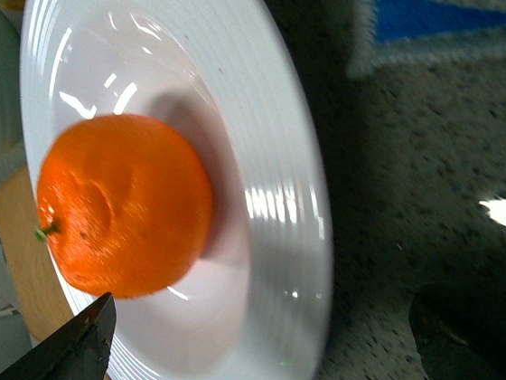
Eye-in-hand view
Q1. Relative to the ungripped orange near column 126, row 198, does the gripper go toward or away from it when sliding slightly left in the camera's view?
A1. Toward.

Q2. Suppose the gripper grabbed at its current spot and missed the ungripped orange near column 126, row 198; from the camera's view, was the miss to the right or left of the ungripped orange near column 126, row 198?
A2. Right.

